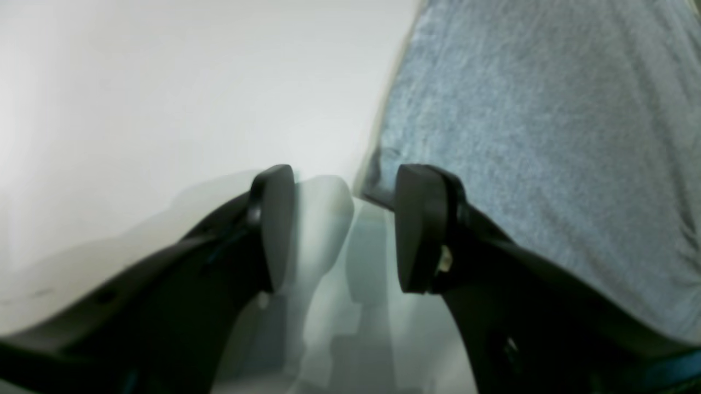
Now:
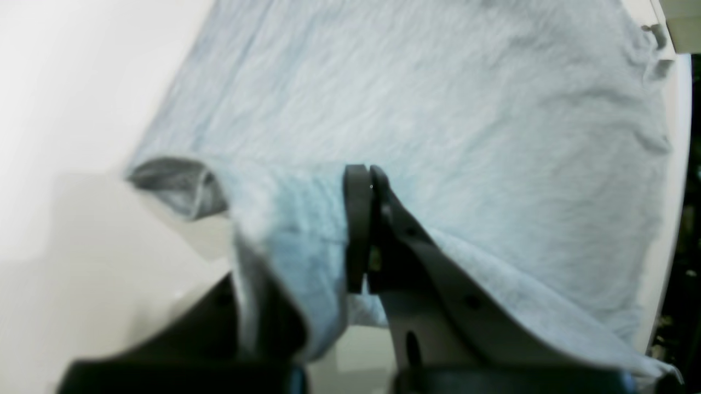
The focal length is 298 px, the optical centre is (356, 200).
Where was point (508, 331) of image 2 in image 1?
on the gripper
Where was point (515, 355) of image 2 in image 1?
on the gripper
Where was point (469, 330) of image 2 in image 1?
on the gripper
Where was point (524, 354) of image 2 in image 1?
on the gripper
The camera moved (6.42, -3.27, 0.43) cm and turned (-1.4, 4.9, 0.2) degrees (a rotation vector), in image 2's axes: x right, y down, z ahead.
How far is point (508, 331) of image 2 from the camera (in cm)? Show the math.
In image 1: it moves with the camera, so can't triangulate
Depth: about 5.8 cm
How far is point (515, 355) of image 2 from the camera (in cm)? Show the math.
In image 1: it moves with the camera, so can't triangulate
Depth: about 5.2 cm
